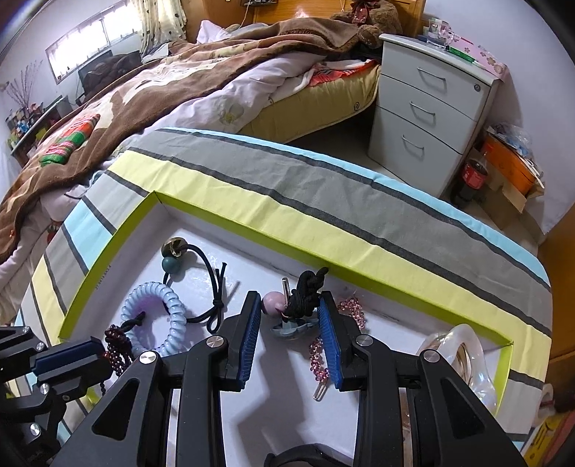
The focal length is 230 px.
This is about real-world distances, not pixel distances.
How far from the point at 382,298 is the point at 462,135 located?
0.743 meters

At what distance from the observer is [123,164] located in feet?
0.798

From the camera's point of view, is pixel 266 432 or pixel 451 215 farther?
pixel 451 215

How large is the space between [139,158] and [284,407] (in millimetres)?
316

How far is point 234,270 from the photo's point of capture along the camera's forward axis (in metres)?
0.146

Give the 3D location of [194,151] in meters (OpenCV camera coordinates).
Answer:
(-0.105, -0.093, 0.229)

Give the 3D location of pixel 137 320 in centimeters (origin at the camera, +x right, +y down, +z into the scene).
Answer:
(-9.9, 5.6, 11.7)

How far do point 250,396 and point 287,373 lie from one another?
0.026 metres

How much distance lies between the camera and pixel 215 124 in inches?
17.64

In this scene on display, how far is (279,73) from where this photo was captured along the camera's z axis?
0.518 meters

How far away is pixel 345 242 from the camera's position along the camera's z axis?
0.155m

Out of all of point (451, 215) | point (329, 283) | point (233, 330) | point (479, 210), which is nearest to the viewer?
point (233, 330)

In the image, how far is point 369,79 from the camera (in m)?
0.649

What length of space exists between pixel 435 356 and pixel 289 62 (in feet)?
2.417

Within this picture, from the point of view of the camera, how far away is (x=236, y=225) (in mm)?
132

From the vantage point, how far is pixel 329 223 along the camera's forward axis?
0.539 ft

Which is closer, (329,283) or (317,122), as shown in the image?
(329,283)

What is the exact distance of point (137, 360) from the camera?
0.059 m

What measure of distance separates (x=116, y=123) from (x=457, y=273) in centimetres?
74.9

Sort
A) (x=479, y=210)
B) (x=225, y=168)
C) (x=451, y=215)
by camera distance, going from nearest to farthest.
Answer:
(x=451, y=215), (x=225, y=168), (x=479, y=210)

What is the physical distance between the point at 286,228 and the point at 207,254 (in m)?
0.060

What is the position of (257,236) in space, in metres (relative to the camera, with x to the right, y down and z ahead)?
(-0.017, 0.002, 0.129)

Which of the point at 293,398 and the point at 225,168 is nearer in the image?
the point at 293,398
